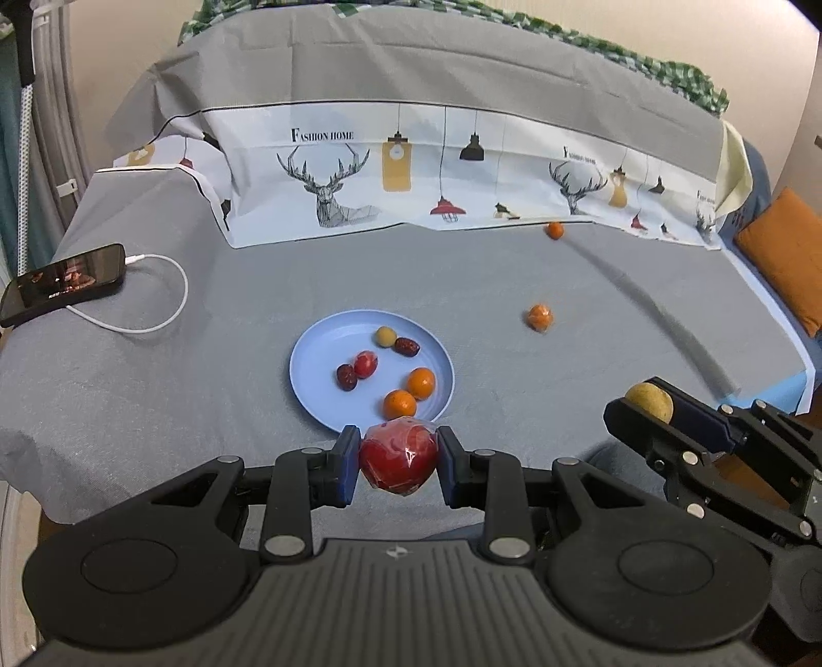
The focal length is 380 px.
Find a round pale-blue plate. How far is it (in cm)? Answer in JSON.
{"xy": [307, 379], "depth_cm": 44.3}
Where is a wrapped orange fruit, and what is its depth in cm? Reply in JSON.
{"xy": [540, 317], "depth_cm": 56.1}
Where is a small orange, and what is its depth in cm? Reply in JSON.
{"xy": [554, 230], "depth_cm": 75.7}
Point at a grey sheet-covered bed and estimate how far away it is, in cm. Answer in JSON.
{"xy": [153, 400], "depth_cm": 29.4}
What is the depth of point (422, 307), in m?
0.57
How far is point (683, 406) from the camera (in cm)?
14.4
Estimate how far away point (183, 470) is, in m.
0.28
